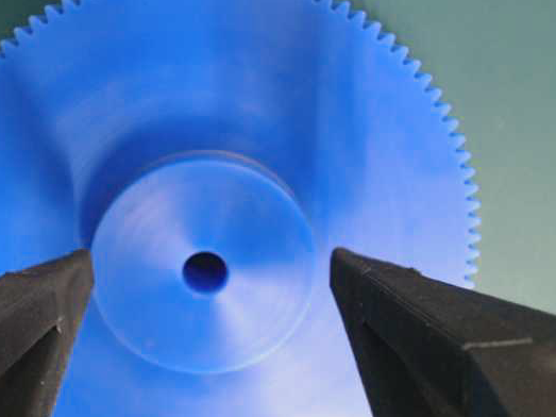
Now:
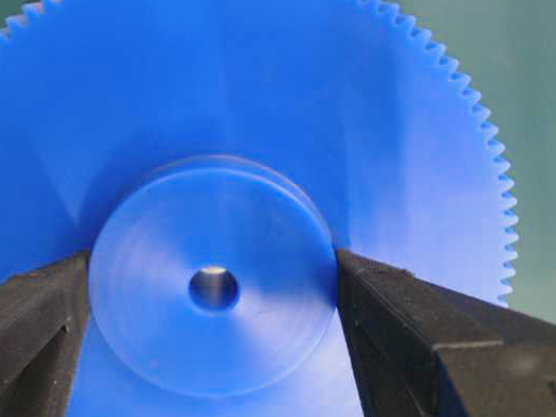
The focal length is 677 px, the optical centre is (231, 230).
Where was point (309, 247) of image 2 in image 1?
moved
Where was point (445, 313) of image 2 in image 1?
on the gripper
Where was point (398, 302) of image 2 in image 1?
on the gripper
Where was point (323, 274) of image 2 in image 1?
moved
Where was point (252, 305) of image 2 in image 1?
moved
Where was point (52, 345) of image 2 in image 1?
on the gripper
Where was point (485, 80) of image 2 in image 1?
out of view
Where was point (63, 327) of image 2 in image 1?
on the gripper
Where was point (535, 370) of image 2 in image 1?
on the gripper
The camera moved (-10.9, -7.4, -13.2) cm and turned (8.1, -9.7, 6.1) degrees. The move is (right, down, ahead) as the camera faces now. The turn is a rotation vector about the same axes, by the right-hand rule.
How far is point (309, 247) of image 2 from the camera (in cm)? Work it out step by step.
Same point in image 1: it moved, so can't triangulate
Estimated depth ≈ 16.1 cm
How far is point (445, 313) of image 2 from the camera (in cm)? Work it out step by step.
Same point in image 1: it moves with the camera, so can't triangulate
Estimated depth ≈ 11.3 cm
